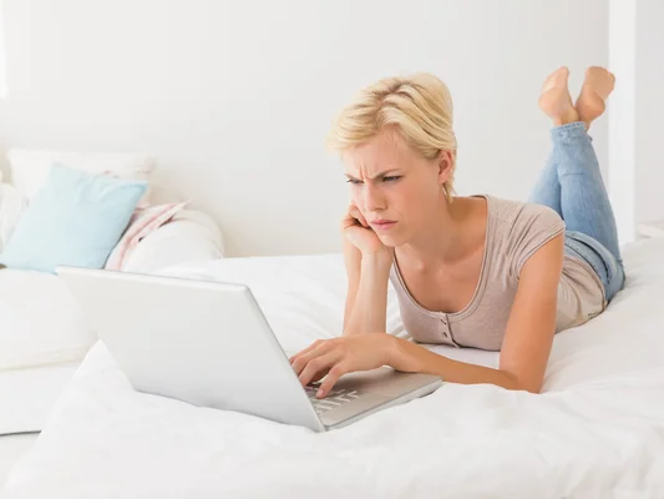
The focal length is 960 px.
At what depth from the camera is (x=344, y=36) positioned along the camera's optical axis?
4.00 m

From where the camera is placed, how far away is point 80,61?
3.92 metres

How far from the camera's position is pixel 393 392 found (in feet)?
4.82

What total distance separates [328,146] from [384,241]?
198 millimetres

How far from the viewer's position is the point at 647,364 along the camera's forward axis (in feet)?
5.50

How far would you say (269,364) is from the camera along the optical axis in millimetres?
1276

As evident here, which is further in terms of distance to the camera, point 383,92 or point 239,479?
point 383,92

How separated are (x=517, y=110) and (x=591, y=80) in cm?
151

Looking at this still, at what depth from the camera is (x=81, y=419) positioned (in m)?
1.45

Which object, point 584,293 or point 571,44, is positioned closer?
point 584,293

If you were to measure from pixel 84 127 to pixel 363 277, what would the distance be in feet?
7.83

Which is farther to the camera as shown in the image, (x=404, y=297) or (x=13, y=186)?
(x=13, y=186)

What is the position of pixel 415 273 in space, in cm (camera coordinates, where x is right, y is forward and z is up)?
(17, 195, -5)

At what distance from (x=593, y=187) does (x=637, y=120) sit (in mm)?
1115

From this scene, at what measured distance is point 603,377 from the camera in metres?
1.63

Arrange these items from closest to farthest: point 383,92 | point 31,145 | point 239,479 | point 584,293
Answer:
point 239,479
point 383,92
point 584,293
point 31,145

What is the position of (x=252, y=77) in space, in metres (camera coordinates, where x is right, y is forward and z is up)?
(-0.33, 3.99, 0.71)

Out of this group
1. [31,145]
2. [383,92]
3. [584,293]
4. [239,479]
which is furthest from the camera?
[31,145]

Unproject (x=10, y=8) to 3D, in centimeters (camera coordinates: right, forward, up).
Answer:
(-130, 387, 97)

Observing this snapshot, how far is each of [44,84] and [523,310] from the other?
2.81m

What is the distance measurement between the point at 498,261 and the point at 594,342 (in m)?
0.25

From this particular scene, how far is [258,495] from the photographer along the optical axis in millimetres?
1157

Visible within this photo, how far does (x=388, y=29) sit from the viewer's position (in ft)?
13.1
